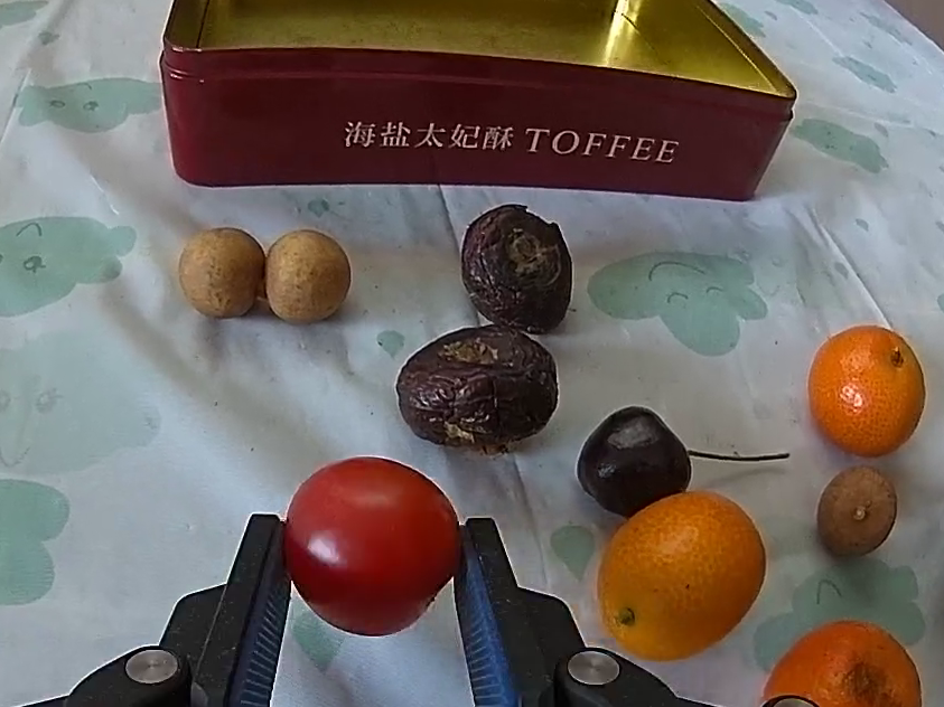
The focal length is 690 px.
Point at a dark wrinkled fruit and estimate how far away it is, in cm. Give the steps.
Location: (479, 384)
Opposite edges: (396, 388), (557, 388)
Span in pixels = 557 - 396 = 161 px
Physical span: about 3.7 cm
Distance from the camera = focal length * physical span / span in pixels = 690 * 3.7 / 161 = 15.9 cm
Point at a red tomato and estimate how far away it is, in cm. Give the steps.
Location: (367, 530)
Opposite edges: (300, 488), (434, 596)
Span in pixels = sqrt((434 - 300)^2 + (596 - 488)^2) = 172 px
Physical span: about 2.9 cm
Distance from the camera = focal length * physical span / span in pixels = 690 * 2.9 / 172 = 11.6 cm
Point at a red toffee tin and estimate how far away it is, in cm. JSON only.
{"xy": [436, 72], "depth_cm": 19.8}
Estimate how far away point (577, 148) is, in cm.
22.5
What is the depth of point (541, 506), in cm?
16.3
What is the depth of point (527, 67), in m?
0.199
